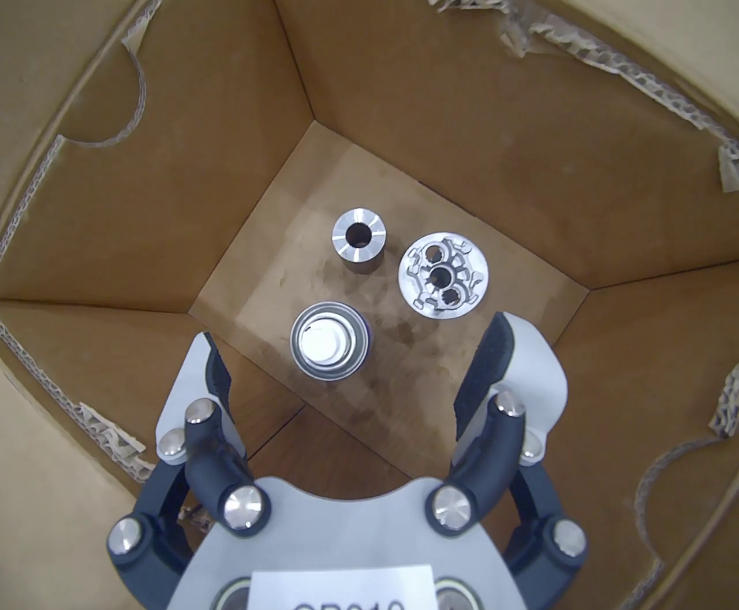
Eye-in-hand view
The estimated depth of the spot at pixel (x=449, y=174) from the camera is 20.8 cm.
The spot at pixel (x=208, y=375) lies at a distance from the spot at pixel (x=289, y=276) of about 16.6 cm.
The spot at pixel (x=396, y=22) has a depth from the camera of 12.2 cm.
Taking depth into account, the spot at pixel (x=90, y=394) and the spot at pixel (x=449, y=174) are 24.7 cm apart.
